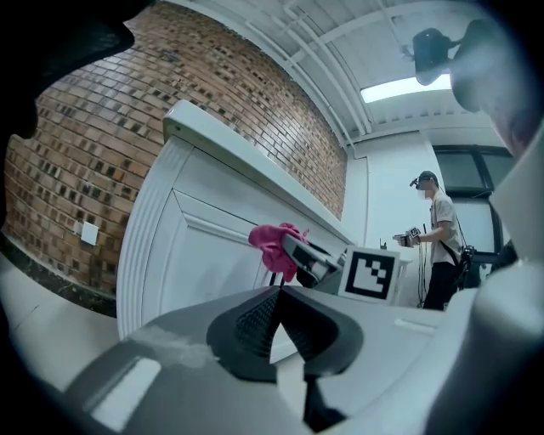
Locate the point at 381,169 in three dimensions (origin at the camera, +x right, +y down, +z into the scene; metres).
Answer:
(1.554, -0.742, 1.507)

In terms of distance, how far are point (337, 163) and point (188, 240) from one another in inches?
79.39

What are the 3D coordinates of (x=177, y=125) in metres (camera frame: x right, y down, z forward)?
(-0.162, -0.156, 0.152)

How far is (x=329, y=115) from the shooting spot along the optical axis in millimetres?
1567

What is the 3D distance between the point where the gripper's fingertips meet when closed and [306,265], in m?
0.088

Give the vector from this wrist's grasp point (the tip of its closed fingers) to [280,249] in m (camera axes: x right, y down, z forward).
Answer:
(0.001, 0.003, 0.131)

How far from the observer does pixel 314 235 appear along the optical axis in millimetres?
468

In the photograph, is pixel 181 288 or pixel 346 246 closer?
pixel 181 288

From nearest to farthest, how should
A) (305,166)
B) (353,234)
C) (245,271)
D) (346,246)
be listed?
(245,271) < (346,246) < (305,166) < (353,234)

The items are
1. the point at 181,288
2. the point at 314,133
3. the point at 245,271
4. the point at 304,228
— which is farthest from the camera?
the point at 314,133

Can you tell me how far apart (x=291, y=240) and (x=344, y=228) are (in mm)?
461

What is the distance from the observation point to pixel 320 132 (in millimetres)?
1400

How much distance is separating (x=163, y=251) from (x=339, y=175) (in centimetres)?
203.3

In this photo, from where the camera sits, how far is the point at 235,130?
712 millimetres

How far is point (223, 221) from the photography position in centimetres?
25.0

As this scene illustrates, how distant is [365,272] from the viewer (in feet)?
0.414

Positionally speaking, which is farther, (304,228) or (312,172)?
(312,172)

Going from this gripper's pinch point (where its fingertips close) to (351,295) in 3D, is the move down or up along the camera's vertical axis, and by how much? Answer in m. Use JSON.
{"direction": "down", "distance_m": 0.037}

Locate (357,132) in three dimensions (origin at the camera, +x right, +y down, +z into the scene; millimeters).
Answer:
(1450, -1544, 1795)

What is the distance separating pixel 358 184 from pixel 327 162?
2.139 feet

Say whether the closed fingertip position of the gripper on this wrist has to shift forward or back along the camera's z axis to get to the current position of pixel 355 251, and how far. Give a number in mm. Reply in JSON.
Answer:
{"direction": "forward", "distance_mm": 29}

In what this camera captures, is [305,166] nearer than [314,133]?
Yes

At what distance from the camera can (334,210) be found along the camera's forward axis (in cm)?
158.7

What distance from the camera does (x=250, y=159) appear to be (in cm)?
23.6

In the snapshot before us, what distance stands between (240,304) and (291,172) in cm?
109.4

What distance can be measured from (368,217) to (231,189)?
5.786ft

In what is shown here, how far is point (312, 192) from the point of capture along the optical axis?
125.0cm
